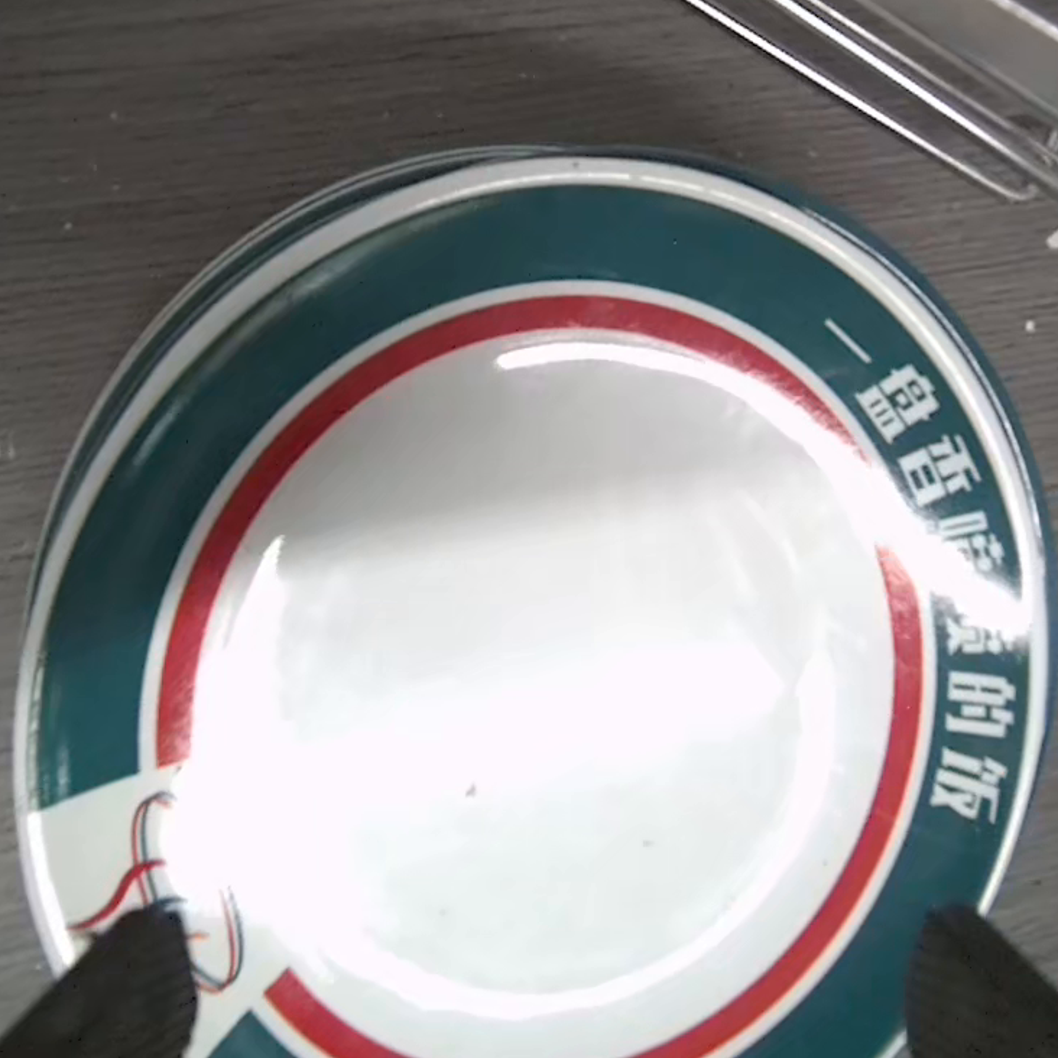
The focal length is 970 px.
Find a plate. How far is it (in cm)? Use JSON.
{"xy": [535, 667], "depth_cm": 18.2}
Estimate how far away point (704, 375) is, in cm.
17.3
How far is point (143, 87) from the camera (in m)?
0.18
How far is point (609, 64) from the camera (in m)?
0.20
